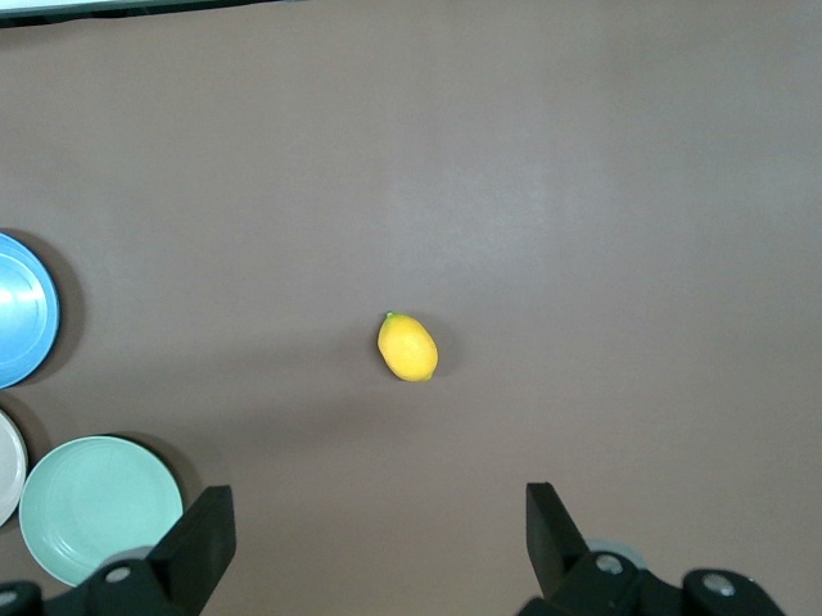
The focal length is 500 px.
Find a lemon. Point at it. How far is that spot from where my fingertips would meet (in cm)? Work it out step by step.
Where the fingertips would meet: pixel (381, 490), depth ~ 16.4 cm
Lemon: pixel (407, 348), depth ~ 57.6 cm
Forward = object depth - fingertip depth = 57.6 - 16.4 = 41.2 cm
Right of the fingertips ~ 0.3 cm
Down from the fingertips ~ -1.5 cm
Total distance = sqrt(forward**2 + right**2 + down**2) = sqrt(41.2**2 + 0.3**2 + (-1.5)**2) = 41.2 cm
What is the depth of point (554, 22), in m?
0.589
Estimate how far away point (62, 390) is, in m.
0.623
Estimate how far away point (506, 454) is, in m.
0.637
